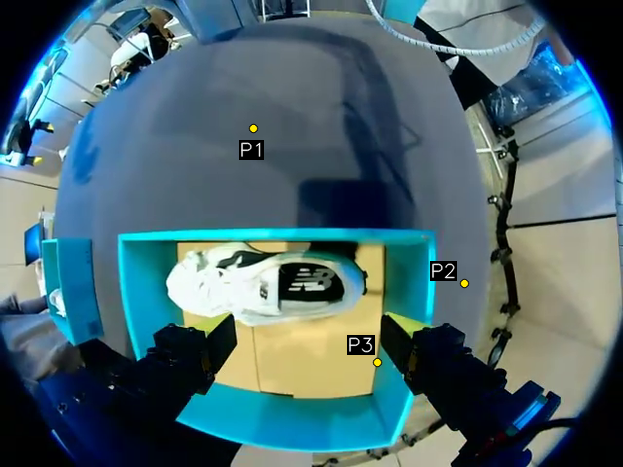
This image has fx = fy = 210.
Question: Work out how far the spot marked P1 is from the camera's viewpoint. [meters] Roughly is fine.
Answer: approx. 0.32m

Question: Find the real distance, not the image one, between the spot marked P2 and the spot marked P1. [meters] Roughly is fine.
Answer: approx. 0.48m

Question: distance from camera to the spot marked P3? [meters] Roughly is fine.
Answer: approx. 0.30m

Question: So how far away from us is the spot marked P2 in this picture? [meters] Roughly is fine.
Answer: approx. 0.30m

